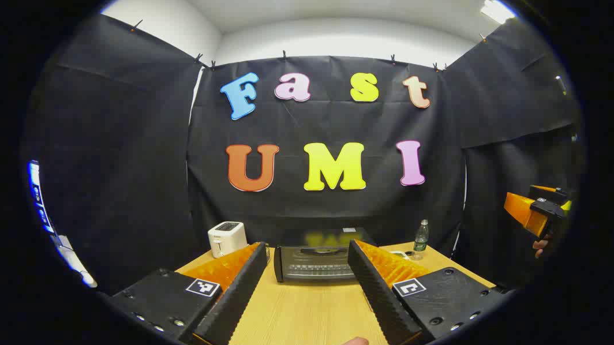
Estimate the camera's range to the black electric oven at x=318, y=261. Use inches. Answer in JSON.
Answer: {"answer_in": 20.3}
How far off is point x=264, y=52 from whoever took this picture? Use inches. Answer in JSON.
Answer: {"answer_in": 41.2}
What distance is there between the black electric oven at x=318, y=261 and point x=249, y=71? Use inches. Answer in JSON.
Answer: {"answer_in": 47.9}
What distance separates point x=336, y=131 from the camera? Use inches. Answer in JSON.
Answer: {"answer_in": 37.7}
Need depth of the white toaster at x=228, y=237 from the camera. Use inches. Answer in JSON.
Answer: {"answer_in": 25.1}
